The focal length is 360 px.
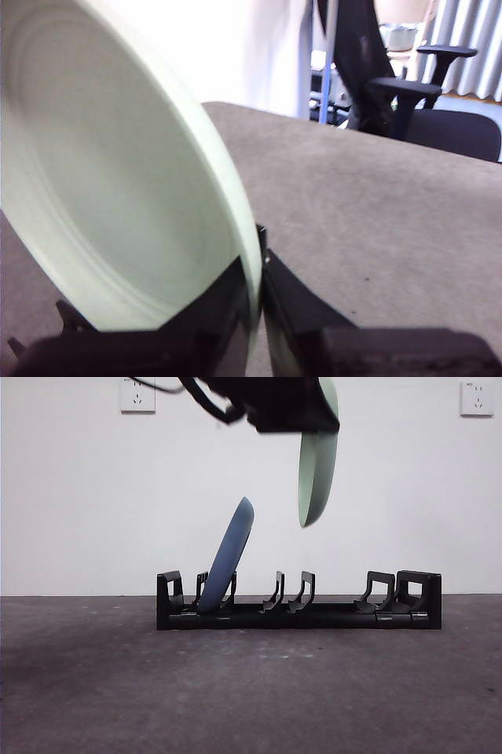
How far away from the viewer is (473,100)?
2.990 metres

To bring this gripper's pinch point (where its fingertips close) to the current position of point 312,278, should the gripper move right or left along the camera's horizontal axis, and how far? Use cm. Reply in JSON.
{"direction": "right", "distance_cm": 6.8}

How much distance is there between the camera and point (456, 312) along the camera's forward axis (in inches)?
15.41

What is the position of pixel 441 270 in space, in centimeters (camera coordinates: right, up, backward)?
(22.8, -10.0, -44.3)

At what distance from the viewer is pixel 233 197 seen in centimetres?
9.3

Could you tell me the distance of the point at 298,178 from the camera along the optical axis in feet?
2.017

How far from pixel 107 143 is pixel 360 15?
5.108 ft

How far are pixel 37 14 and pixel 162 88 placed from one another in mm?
80

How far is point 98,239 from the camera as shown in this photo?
0.186 m

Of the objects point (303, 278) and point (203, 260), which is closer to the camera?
point (203, 260)

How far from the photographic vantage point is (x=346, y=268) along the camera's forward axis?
448 millimetres

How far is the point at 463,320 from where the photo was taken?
385mm

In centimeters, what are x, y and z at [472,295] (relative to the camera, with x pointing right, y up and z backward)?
(24.7, -12.2, -41.1)

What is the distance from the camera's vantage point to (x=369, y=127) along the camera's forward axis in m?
1.383

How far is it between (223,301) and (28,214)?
146 mm

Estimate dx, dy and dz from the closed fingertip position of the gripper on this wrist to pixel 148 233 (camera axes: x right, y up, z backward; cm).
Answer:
(-5.0, 0.7, -3.0)

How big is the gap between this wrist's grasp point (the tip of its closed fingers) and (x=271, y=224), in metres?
0.388

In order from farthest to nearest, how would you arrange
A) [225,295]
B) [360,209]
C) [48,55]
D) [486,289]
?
[360,209]
[486,289]
[48,55]
[225,295]

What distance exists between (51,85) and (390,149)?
2.115ft

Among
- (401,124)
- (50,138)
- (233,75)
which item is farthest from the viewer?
(401,124)

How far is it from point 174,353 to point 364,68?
1499 mm

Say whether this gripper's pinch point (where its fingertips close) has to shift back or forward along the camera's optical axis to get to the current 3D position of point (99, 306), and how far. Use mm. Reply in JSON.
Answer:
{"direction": "forward", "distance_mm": 57}

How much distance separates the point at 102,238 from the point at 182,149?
0.092m

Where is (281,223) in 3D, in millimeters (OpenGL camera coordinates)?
(35, -50, -521)

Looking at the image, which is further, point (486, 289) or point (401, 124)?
point (401, 124)

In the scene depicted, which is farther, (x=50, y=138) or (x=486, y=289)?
(x=486, y=289)

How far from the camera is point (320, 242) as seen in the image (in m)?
0.486
